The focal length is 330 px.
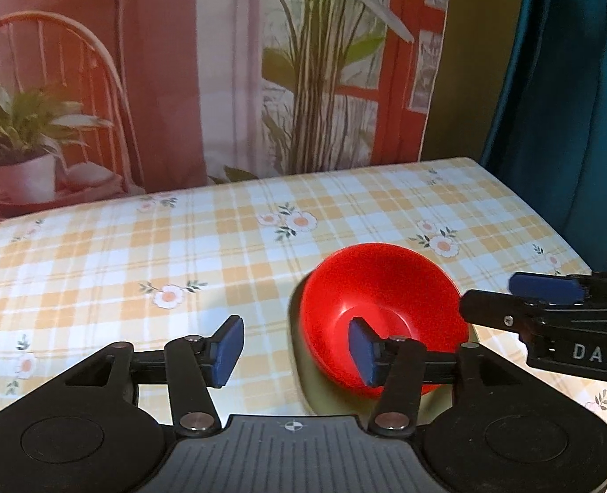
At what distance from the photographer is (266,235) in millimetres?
375

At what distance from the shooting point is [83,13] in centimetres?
28.7

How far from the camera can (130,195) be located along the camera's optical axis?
51.2 centimetres

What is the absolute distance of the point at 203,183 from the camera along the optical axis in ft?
1.755

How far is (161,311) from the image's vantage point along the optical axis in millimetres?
286

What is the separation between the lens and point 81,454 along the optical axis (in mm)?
41

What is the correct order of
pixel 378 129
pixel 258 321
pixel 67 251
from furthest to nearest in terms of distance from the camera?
1. pixel 378 129
2. pixel 67 251
3. pixel 258 321

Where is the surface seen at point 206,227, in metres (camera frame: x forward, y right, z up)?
(0.380, -0.114, 0.022)

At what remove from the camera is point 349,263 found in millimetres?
242

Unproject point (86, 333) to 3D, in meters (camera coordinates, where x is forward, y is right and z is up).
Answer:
(0.255, -0.203, -0.082)

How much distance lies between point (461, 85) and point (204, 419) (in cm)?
69.2

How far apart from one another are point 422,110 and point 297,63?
240mm

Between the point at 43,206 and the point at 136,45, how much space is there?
0.323m

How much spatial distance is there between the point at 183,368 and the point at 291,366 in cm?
19.1

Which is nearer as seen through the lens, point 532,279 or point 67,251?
point 532,279

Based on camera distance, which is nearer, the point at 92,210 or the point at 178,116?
the point at 92,210

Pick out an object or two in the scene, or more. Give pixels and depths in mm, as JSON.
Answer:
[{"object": "red bowl", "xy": [379, 296], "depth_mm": 259}]

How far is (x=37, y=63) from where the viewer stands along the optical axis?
30.5cm
